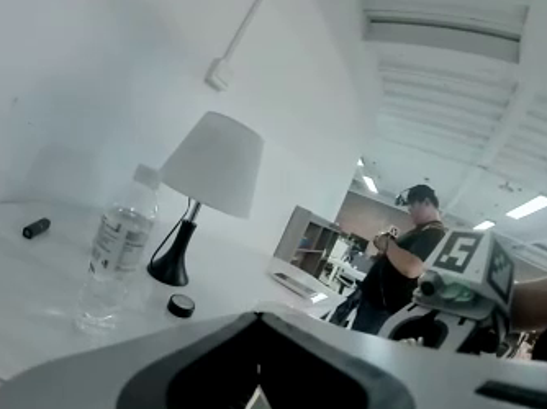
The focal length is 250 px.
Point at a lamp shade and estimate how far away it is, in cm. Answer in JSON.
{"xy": [215, 166], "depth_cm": 44.4}
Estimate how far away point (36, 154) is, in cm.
50.5
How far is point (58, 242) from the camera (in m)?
0.408
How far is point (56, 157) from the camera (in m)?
0.548
